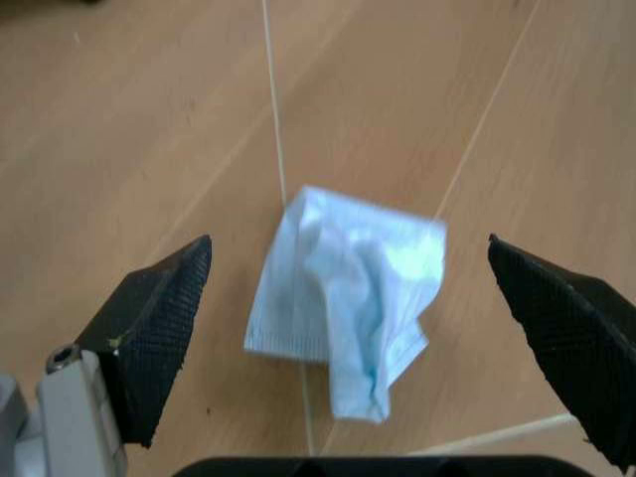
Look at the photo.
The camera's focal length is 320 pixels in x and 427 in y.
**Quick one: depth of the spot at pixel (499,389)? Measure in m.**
Around 0.177 m

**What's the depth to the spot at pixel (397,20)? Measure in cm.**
Around 29.3 cm

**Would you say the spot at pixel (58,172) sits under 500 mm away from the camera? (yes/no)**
Yes

